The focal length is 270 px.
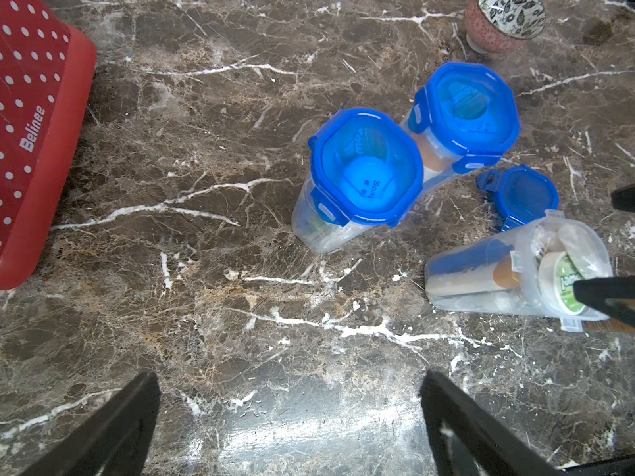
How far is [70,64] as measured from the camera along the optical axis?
25.6 cm

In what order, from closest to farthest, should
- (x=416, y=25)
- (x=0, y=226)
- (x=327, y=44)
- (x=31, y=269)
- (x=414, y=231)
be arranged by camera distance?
1. (x=0, y=226)
2. (x=31, y=269)
3. (x=414, y=231)
4. (x=327, y=44)
5. (x=416, y=25)

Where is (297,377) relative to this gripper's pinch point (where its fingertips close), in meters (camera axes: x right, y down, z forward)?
(-0.013, 0.092, 0.196)

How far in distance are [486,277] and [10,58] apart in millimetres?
454

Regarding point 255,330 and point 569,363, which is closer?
point 255,330

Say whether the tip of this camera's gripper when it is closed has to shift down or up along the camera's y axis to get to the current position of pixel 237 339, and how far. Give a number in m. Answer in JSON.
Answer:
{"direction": "down", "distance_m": 0.054}

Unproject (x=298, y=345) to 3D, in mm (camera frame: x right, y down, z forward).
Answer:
(-23, 113, 298)

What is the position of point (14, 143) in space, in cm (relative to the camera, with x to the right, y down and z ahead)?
(-26.9, -7.9, 20.8)

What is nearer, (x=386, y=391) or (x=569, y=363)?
(x=386, y=391)

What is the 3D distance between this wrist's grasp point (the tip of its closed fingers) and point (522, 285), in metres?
0.213

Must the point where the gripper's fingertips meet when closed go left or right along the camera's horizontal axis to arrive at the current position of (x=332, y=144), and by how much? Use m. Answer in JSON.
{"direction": "right", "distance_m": 0.020}

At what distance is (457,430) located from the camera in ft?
0.268

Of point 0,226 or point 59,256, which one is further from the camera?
point 59,256

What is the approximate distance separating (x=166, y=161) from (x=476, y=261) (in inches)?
13.81

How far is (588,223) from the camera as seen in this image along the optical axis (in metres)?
0.445

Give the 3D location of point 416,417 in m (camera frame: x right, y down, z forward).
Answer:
(0.110, 0.189, 0.314)

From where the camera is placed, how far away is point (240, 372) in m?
0.277

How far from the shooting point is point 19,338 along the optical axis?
0.759 ft

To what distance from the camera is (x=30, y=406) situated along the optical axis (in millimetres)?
224

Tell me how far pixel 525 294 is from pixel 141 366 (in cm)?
35.0

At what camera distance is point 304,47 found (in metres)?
0.392

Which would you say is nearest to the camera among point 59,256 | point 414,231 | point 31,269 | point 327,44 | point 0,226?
point 0,226

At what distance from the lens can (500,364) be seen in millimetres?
355

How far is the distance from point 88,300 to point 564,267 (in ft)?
1.399

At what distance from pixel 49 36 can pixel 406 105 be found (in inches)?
16.99

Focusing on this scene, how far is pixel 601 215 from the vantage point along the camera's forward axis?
0.454 m

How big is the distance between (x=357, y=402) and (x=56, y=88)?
1.454 feet
